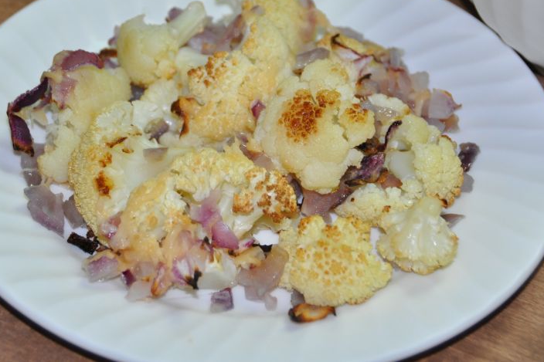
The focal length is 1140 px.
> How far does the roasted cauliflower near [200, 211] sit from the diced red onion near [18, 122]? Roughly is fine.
approx 83 millimeters
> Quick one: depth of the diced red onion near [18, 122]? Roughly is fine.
The diced red onion near [18, 122] sits about 446 millimeters away.
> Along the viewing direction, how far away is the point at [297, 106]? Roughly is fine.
About 434 millimeters.
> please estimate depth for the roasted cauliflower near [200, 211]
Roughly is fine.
Around 420 millimeters.
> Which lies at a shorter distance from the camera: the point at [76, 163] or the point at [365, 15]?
The point at [76, 163] is closest.
